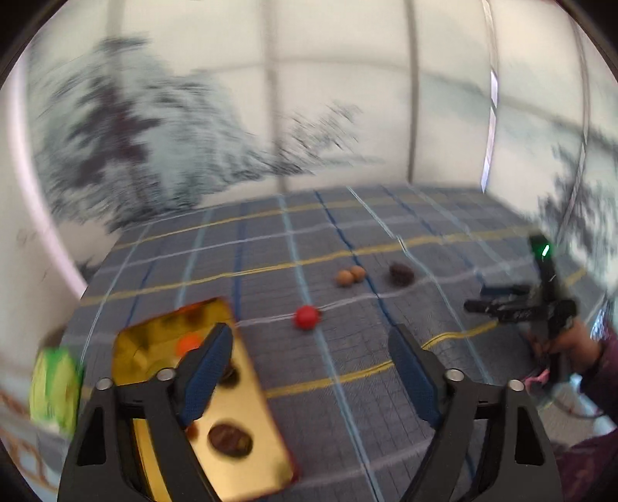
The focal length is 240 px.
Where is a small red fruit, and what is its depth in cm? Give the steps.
Position in the image: (307, 317)
Opposite edges: (302, 330), (311, 305)
Size in the image = √((311 - 302)² + (330 - 305)²) = 27 px
Real size ≈ 3.4 cm
Distance from the camera = focal length · real size / size in the image = 240 · 3.4 / 27 = 30.2 cm
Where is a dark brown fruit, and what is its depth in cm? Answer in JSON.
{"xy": [402, 273], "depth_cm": 34.4}
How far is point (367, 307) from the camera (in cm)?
32.6
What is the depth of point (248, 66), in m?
0.52
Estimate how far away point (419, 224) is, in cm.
50.6
